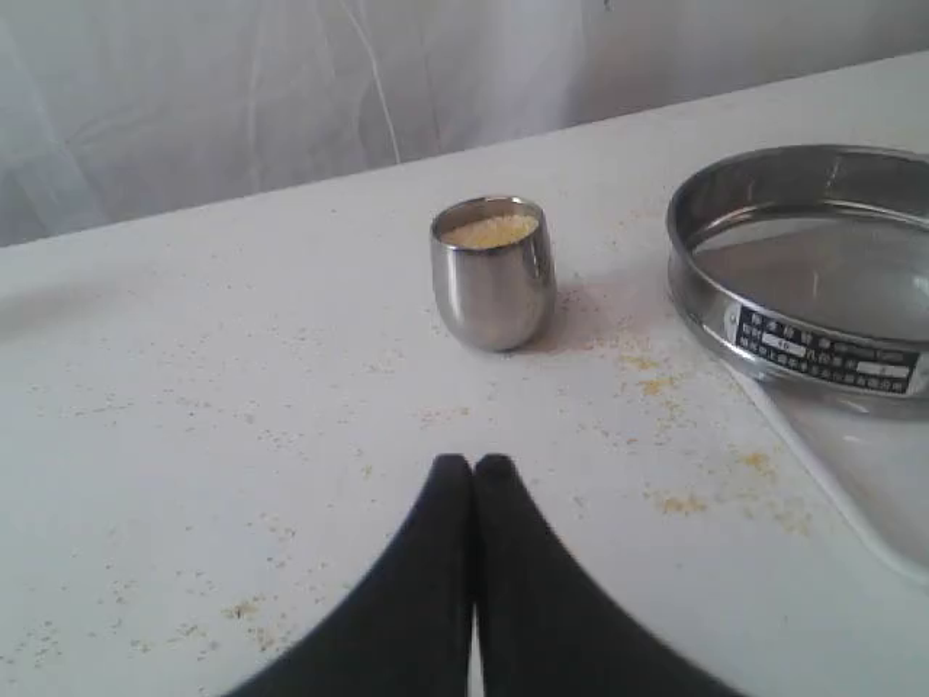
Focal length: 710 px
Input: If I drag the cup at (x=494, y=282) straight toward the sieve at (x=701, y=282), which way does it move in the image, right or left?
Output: Right.
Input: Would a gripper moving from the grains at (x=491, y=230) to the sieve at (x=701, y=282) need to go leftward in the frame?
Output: No.
